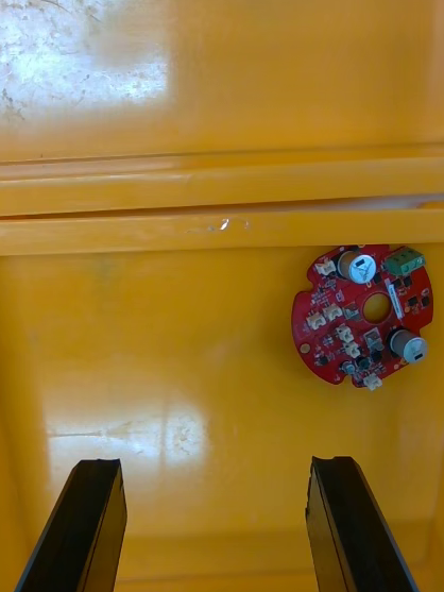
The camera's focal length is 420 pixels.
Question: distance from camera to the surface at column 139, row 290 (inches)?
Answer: 9.7 inches

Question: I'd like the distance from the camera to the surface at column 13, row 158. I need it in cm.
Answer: 21.9 centimeters

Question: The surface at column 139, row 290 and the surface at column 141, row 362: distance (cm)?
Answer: 4.8 centimeters

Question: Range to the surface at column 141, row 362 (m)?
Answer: 0.263 meters

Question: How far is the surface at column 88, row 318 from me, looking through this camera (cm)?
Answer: 25.2 centimeters

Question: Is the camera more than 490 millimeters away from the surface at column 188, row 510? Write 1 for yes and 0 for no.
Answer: 0

